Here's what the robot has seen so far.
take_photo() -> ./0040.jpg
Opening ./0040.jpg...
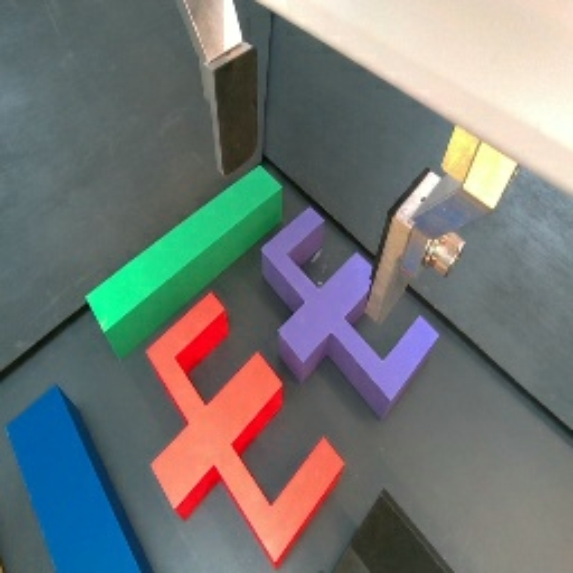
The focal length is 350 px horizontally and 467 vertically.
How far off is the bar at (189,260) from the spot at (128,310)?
Straight line: 61 mm.
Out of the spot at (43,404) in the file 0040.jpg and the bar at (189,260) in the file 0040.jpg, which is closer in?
The spot at (43,404) in the file 0040.jpg.
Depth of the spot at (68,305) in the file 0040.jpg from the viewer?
Roughly 321 mm.
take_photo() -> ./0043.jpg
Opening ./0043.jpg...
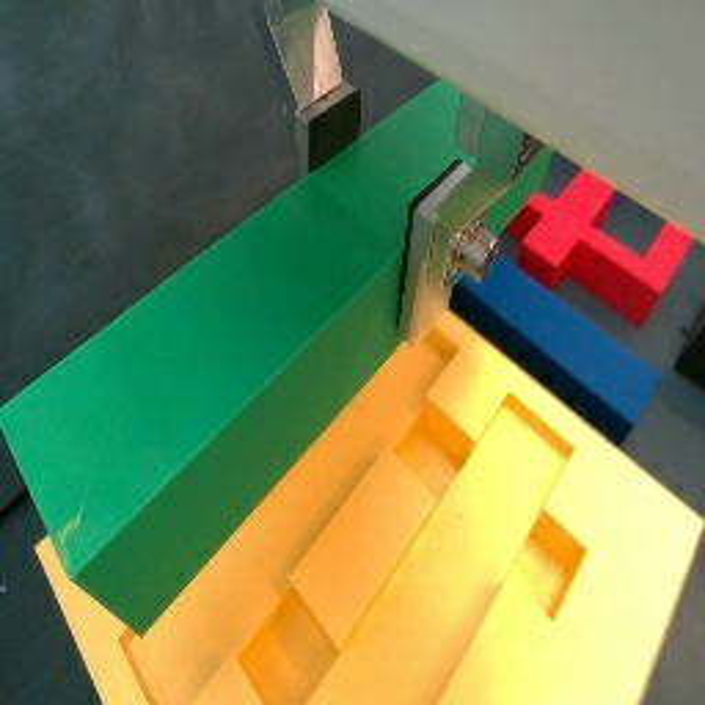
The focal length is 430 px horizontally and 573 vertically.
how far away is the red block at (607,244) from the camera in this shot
It's roughly 326 mm from the lens.
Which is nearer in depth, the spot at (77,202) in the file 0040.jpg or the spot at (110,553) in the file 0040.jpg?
The spot at (110,553) in the file 0040.jpg is closer.
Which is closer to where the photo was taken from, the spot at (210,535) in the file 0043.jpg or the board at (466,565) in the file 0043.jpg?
The closer one is the spot at (210,535) in the file 0043.jpg.
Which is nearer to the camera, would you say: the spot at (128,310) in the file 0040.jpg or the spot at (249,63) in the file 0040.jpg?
The spot at (249,63) in the file 0040.jpg is closest.
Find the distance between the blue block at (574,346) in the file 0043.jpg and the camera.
Estimated at 274 mm.
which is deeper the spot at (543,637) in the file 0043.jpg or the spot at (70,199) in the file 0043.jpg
the spot at (70,199) in the file 0043.jpg
